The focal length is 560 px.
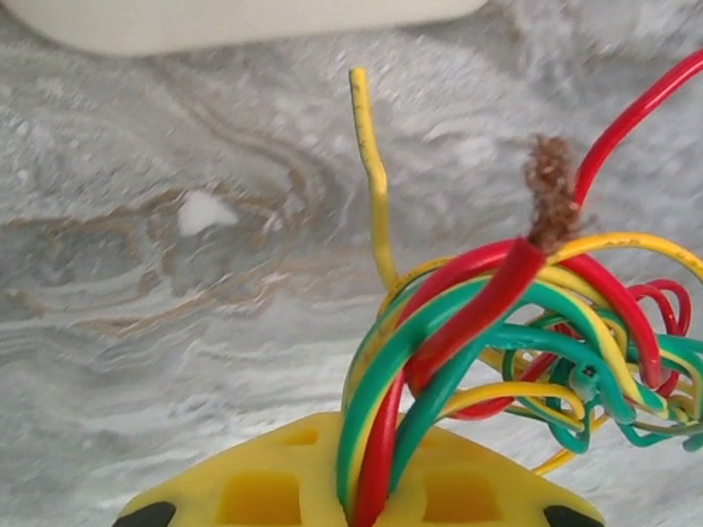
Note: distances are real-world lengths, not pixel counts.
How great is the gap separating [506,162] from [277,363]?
0.149 meters

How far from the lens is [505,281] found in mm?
62

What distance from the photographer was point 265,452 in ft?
0.253

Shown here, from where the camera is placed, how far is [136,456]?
0.184 m

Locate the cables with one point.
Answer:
(526, 323)

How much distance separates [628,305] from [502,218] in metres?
0.175

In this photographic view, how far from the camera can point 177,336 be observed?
19.9 cm

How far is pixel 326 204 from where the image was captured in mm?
232

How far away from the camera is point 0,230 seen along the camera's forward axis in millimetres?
189

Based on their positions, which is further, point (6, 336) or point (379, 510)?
point (6, 336)

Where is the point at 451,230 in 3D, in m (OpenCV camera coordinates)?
(0.045, -0.015, 0.248)

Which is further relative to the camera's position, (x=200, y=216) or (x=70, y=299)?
(x=200, y=216)

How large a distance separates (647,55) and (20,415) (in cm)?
36.7

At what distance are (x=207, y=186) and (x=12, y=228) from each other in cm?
6.9

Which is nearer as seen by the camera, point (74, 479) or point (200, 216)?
point (74, 479)

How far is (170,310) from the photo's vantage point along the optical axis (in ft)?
0.657

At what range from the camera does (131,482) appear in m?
0.182

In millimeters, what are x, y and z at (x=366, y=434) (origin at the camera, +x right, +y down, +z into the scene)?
(2, 20, 66)
